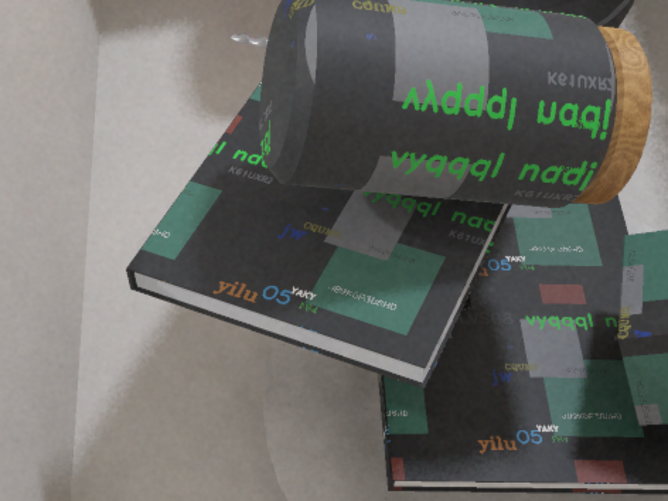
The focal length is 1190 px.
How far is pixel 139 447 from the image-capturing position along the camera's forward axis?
62.1 centimetres

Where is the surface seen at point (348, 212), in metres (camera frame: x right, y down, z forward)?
(0.006, -0.016, 0.515)

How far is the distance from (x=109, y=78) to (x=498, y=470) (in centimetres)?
38.8

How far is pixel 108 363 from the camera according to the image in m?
0.65

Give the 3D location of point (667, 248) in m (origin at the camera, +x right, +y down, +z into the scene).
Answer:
(0.153, -0.001, 0.559)

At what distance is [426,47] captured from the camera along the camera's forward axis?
447 millimetres

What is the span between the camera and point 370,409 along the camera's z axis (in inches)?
24.46

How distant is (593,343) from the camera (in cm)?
59.2

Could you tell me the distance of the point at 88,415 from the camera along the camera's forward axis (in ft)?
2.08

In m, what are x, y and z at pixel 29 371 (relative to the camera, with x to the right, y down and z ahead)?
(-0.143, 0.057, 0.553)

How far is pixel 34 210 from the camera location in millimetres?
590

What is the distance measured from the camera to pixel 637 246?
0.57 meters

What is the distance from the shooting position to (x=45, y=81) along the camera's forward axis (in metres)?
0.64
